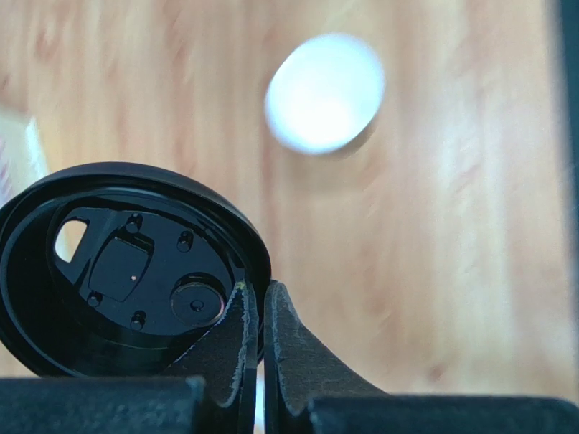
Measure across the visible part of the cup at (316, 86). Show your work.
True size ≈ 8.9 cm
Endpoints: (286, 59), (363, 129)
Apparent size = √((363 - 286)² + (129 - 59)²) = 104 px
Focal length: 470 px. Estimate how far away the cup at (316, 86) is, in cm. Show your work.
Depth = focal length · true size / apparent size = 470 · 8.9 / 104 = 40.2 cm
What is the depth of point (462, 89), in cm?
43.8
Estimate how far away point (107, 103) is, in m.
0.56
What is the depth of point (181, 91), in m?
0.53
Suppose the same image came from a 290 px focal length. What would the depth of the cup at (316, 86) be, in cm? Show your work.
Depth = focal length · true size / apparent size = 290 · 8.9 / 104 = 24.8 cm
